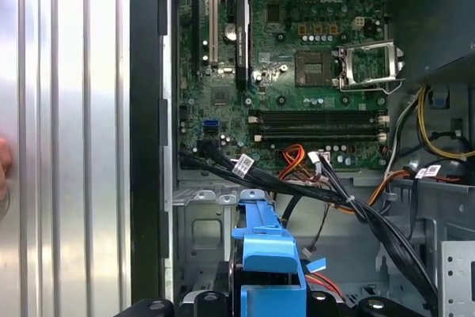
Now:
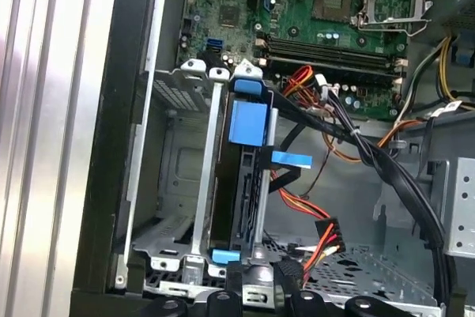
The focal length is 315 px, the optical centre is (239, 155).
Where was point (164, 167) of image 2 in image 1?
[181, 240]
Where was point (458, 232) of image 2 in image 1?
[449, 305]
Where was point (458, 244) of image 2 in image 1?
[450, 315]
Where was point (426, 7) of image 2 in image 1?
[399, 67]
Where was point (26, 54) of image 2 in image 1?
[38, 152]
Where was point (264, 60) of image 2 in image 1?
[259, 136]
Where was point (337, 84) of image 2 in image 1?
[328, 148]
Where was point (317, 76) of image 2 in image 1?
[309, 154]
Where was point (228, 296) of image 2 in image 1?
on the gripper
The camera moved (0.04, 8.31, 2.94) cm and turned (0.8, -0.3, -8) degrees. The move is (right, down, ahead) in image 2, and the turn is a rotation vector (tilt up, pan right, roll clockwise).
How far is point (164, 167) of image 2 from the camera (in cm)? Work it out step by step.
Same point in image 1: (181, 240)
Lens distortion: small
Corrected for the turn = (181, 240) rotated by (-0.8, 0.3, 8) degrees = (171, 236)
Parallax in y = 236 − 167 = 69 px
Pixels from centre = 236 − 155 = 81 px
Depth = (focal length × move down − pixels from centre × move ahead) / parallax = (315 × 8.31 − 81 × 2.94) / 69 = (2617.65 − 238.14) / 69 = 2379.51 / 69 = 34.5 cm
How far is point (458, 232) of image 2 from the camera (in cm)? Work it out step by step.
Same point in image 1: (449, 305)
Lens distortion: small
Corrected for the turn = (449, 305) rotated by (-0.8, 0.3, 8) degrees = (429, 339)
Parallax in y = 339 − 232 = 107 px
Pixels from centre = 339 − 155 = 184 px
Depth = (focal length × move down − pixels from centre × move ahead) / parallax = (315 × 8.31 − 184 × 2.94) / 107 = (2617.65 − 540.96) / 107 = 2076.69 / 107 = 19.4 cm
